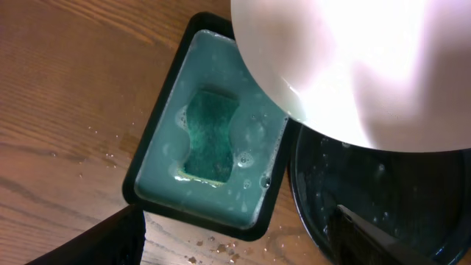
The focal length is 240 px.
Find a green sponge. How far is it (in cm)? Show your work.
Position in the image: (210, 138)
Edges: (205, 179), (214, 91)
Size in pixels = √((214 − 205)² + (179 − 91)²) = 88 px
Physical size ≈ 12.4 cm
Depth = focal length × physical size / size in pixels = 240 × 12.4 / 88 = 33.8 cm
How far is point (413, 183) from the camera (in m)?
0.402
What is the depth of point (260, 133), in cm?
35.7
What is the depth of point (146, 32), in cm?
34.8
